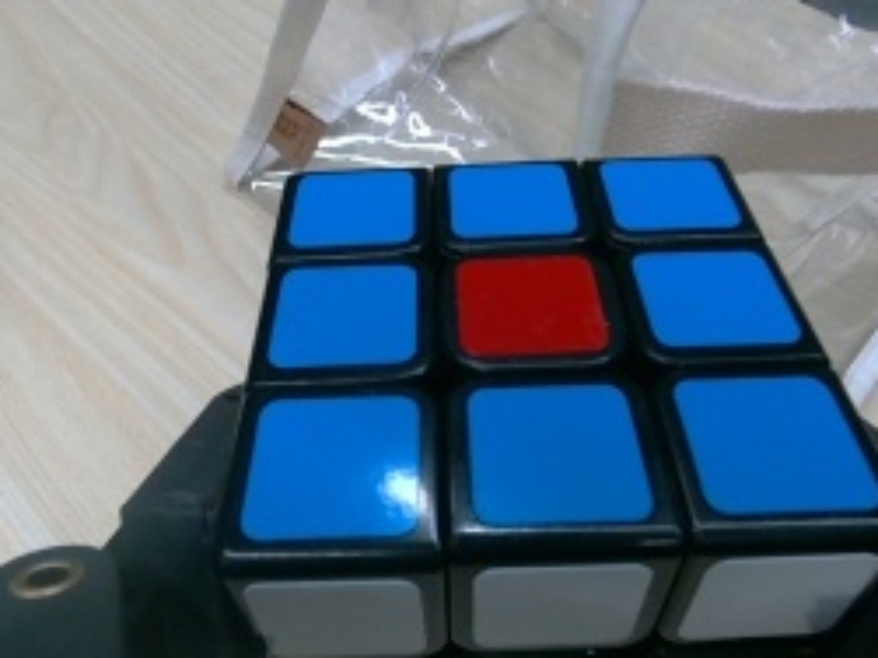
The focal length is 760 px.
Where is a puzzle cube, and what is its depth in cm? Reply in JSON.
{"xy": [561, 509], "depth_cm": 6.6}
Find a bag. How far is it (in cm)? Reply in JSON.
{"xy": [820, 68], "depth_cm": 39.5}
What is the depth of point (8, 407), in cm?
26.3
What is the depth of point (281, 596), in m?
0.07
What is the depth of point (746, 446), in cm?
7.0
